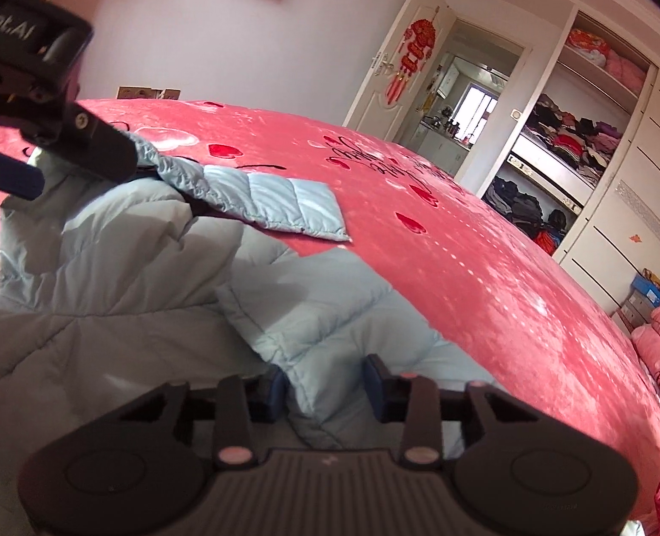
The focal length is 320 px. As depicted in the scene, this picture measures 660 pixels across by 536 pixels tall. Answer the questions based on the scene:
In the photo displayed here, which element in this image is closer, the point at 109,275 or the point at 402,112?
the point at 109,275

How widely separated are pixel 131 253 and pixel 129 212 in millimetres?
33

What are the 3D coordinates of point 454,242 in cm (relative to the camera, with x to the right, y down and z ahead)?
(19.8, -4.2, 48.0)

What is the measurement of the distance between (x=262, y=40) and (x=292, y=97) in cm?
48.4

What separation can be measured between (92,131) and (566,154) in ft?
8.49

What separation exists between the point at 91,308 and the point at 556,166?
2.54m

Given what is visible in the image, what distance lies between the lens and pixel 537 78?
1.66m

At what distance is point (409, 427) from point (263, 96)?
78.86 inches

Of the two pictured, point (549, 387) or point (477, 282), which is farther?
point (477, 282)

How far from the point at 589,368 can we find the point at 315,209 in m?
0.48

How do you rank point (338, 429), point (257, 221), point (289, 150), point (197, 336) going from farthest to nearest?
point (289, 150) > point (257, 221) > point (197, 336) > point (338, 429)

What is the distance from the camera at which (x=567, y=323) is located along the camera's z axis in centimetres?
46.7

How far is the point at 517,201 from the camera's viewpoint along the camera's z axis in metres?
2.10

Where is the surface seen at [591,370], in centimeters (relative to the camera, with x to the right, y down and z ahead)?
(42.1, 15.5, 36.1)

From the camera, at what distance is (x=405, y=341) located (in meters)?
0.15

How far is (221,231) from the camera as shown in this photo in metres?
0.19

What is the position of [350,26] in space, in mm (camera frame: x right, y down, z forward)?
(132, -1637, 1685)

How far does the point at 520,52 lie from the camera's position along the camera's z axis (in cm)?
201.2

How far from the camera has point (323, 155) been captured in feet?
1.84

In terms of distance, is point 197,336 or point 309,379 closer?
point 309,379

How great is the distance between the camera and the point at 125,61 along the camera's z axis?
0.98 m

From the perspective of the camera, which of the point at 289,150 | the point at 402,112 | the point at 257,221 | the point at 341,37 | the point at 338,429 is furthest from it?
the point at 402,112

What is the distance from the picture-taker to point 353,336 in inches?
5.43
